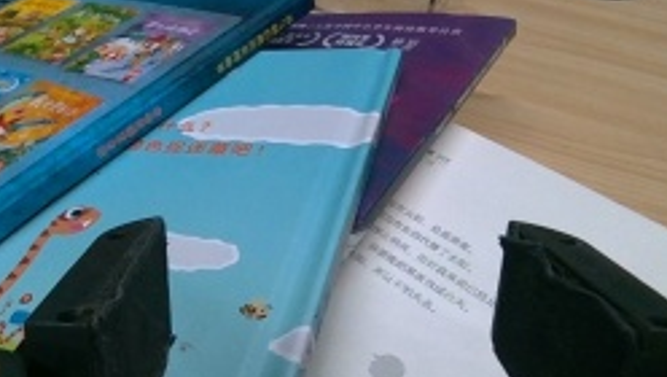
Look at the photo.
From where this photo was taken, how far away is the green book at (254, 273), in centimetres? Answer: About 15.0 centimetres.
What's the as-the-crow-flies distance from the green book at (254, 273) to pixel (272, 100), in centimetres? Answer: About 8.6 centimetres.
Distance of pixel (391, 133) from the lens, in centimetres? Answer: About 20.8 centimetres.
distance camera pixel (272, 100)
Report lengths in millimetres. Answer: About 217 millimetres.
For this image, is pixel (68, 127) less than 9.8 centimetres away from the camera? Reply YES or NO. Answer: NO.
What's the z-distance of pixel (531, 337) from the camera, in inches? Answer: About 3.6 inches.
